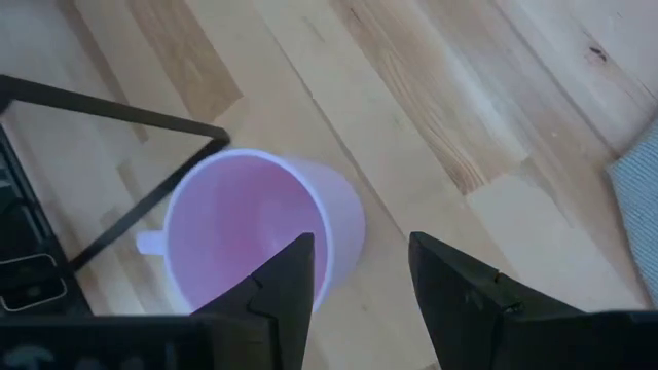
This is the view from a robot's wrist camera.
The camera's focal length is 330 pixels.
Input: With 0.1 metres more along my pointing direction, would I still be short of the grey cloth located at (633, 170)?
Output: no
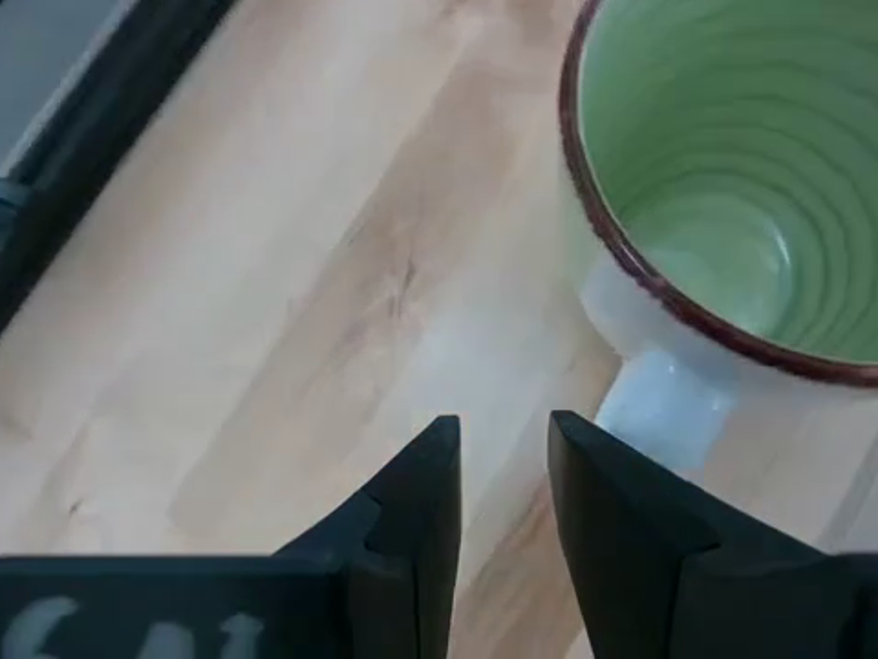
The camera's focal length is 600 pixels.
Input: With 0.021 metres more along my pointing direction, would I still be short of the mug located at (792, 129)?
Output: yes
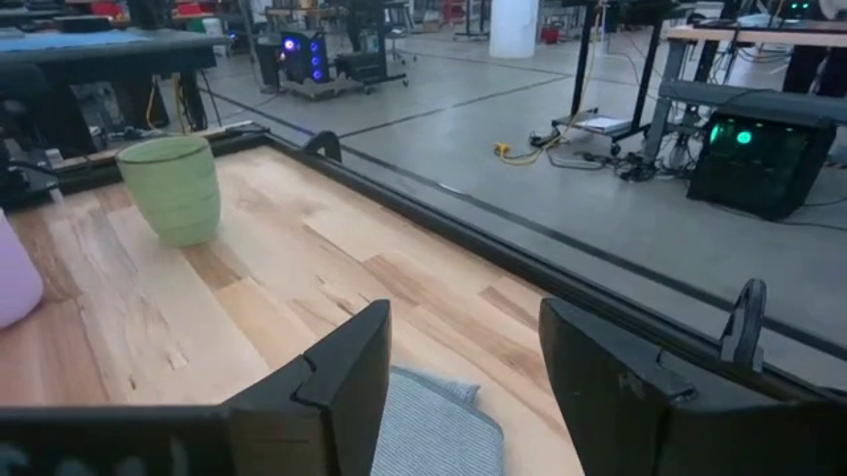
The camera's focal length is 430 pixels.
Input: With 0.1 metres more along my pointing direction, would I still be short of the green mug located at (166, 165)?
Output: yes
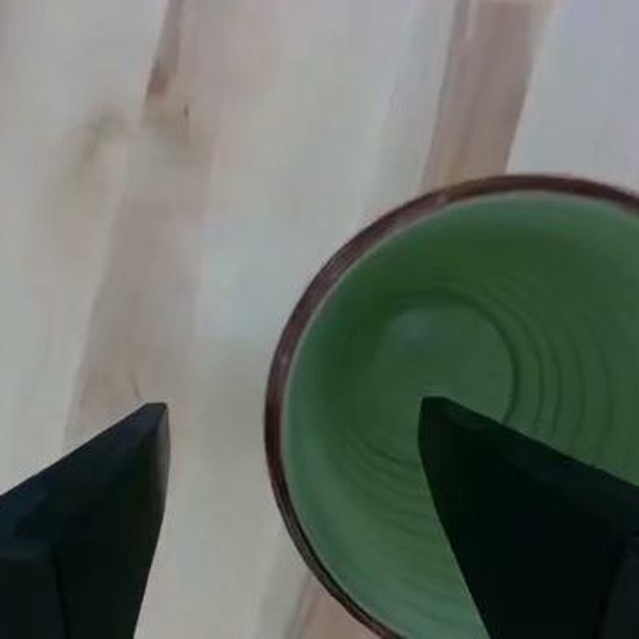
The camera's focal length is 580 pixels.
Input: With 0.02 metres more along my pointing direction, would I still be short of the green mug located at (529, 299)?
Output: yes
